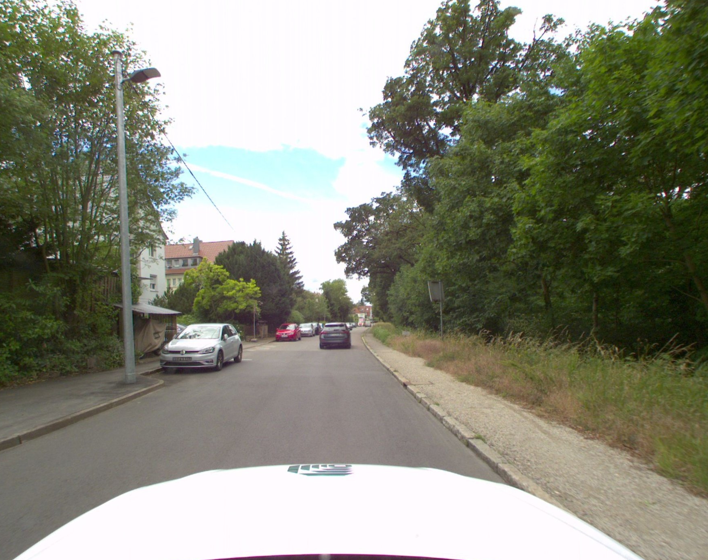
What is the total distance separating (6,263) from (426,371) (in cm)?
1125

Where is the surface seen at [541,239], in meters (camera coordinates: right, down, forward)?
(4.41, -0.91, 10.06)

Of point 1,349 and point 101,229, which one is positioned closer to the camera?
point 1,349

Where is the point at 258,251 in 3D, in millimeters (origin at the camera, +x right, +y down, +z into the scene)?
(-8774, -2505, 35162)

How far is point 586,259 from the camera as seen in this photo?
33.3 ft

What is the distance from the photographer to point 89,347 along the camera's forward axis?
10490mm

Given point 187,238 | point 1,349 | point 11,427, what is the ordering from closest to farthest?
point 11,427 < point 1,349 < point 187,238

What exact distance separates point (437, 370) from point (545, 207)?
4.75 meters

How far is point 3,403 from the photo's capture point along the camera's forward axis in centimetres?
627

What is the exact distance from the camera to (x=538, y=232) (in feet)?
32.3

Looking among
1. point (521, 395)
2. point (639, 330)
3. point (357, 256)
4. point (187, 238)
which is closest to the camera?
point (521, 395)

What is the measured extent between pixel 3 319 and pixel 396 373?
972cm

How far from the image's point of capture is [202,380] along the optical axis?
376 inches

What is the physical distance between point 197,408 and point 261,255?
29468 millimetres

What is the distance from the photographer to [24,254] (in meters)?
10.4

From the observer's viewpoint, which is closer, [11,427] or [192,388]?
[11,427]

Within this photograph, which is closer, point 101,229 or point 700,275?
point 700,275

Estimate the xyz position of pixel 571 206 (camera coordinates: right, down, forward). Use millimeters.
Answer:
(5476, -1795, 10860)

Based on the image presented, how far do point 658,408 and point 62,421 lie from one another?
7.53 metres

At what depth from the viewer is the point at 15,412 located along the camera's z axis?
5567 millimetres

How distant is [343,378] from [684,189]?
775 cm

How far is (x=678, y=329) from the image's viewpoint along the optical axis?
12400mm

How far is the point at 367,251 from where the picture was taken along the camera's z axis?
51.2 meters
